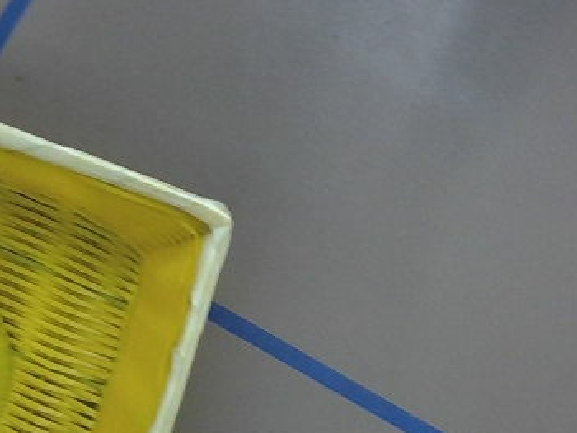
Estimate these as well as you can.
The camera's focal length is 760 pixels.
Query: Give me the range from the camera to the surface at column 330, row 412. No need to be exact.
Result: Somewhere near 42 cm.
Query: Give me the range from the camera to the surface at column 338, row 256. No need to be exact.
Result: Somewhere near 42 cm.
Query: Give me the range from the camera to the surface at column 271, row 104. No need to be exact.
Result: Somewhere near 42 cm.
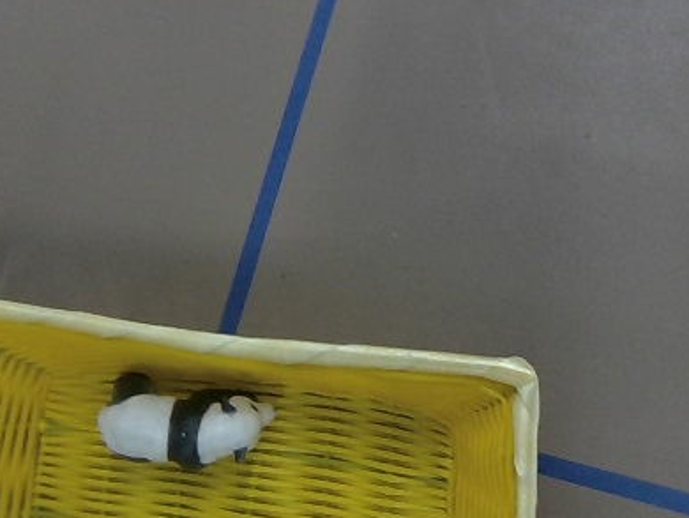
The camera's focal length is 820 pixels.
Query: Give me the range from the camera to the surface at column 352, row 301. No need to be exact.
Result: Somewhere near 43 cm.
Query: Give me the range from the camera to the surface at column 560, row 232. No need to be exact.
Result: Somewhere near 41 cm.
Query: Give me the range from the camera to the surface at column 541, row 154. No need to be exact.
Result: Somewhere near 41 cm.
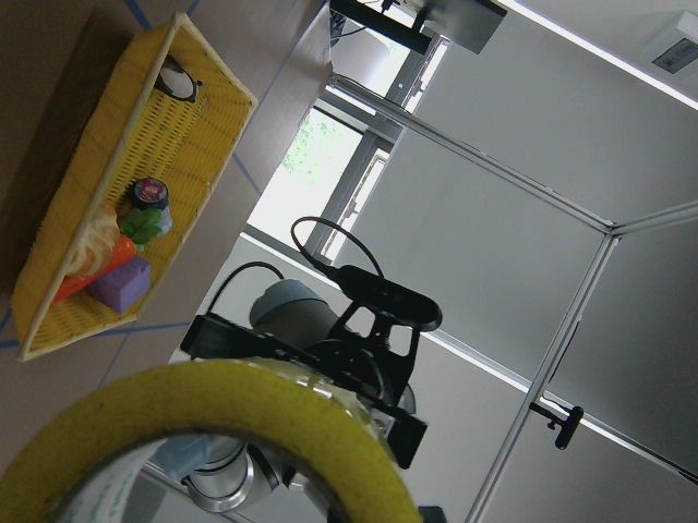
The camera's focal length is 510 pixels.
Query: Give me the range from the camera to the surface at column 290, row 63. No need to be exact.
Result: Somewhere near 105 cm.
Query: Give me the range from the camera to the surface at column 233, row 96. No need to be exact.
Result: Somewhere near 72 cm.
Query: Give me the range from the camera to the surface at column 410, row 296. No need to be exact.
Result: Somewhere near 36 cm.
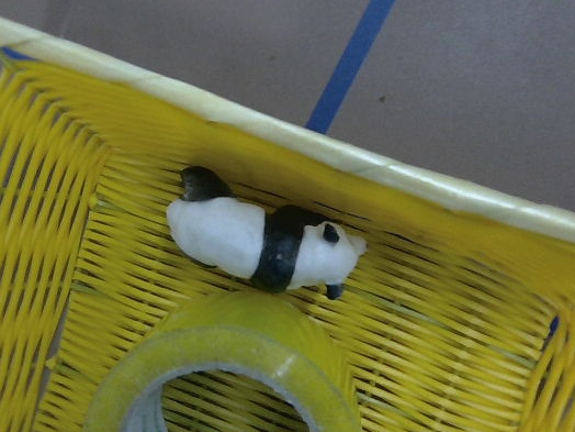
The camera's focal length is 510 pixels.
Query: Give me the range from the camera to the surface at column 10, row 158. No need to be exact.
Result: Somewhere near 20 cm.
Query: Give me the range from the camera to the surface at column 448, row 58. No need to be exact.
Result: Somewhere near 23 cm.
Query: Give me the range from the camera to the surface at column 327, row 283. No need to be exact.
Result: Somewhere near 20 cm.
